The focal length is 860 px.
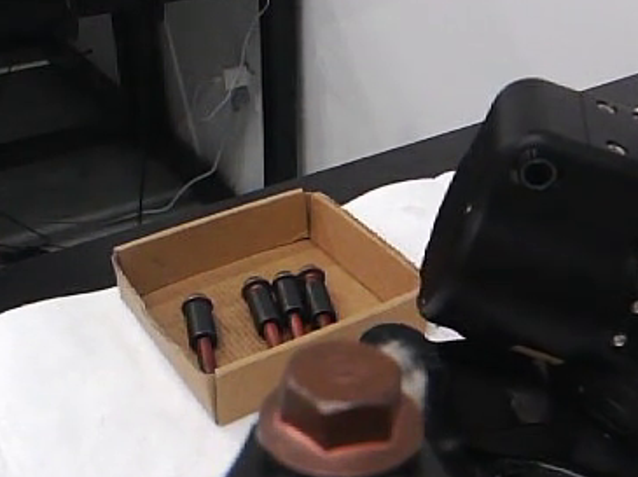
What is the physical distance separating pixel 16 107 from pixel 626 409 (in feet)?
7.385

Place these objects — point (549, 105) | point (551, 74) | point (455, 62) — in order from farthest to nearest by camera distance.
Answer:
1. point (455, 62)
2. point (551, 74)
3. point (549, 105)

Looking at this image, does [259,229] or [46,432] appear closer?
[46,432]

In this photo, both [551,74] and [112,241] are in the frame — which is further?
[551,74]

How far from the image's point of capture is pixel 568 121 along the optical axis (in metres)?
0.248

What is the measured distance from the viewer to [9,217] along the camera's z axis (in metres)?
1.984

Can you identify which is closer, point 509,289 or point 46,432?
point 509,289

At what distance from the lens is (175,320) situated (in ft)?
1.871

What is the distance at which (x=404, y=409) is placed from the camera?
0.337ft

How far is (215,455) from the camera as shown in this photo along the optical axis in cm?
47.2

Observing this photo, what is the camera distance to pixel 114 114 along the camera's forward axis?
2.260 m

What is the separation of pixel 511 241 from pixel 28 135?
6.778ft

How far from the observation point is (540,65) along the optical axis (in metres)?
1.095

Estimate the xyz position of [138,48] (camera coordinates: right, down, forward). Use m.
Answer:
(-0.441, -0.467, 2.122)

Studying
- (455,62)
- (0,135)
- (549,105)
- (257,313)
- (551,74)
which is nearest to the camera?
(549,105)

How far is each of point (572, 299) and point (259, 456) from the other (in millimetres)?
171

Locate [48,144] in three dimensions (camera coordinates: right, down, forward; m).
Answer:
(-0.673, -0.234, 2.152)

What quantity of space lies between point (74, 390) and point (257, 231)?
180 mm

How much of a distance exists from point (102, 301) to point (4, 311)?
0.065 m

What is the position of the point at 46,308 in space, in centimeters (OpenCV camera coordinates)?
(-18.4, 4.7, 58.3)

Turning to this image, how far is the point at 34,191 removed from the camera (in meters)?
2.078

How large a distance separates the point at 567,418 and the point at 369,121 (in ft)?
4.000

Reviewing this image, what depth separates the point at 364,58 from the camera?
1.422 metres
